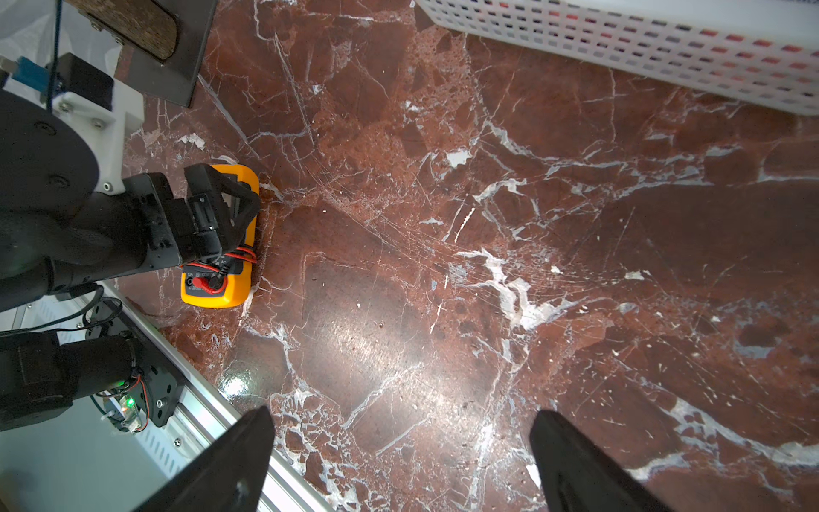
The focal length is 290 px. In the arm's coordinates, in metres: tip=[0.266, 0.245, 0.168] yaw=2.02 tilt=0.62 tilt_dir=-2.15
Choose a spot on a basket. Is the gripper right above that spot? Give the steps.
Basket: pixel (735, 48)
Where the gripper would land: (466, 331)
Gap right in the image ~ 0.141 m
Gap up in the image ~ 0.150 m
Image right, in the arm's axes = (cos(yaw), sin(yaw)) = (cos(2.02), sin(2.02)) = (-0.434, 0.901)
Image up, in the arm's axes = (-sin(yaw), cos(yaw)) = (-0.901, -0.434)
Move = gap right * image right + gap up * image up = 0.141 * (-0.434, 0.901) + 0.150 * (-0.901, -0.434) = (-0.196, 0.062) m
Target = tip + move = (0.266, 0.245) + (-0.196, 0.062) = (0.070, 0.307) m
Length of the move = sqrt((-0.196)**2 + 0.062**2) = 0.206 m
Lined up (within 0.02 m)? 0.206 >= 0.02, so no
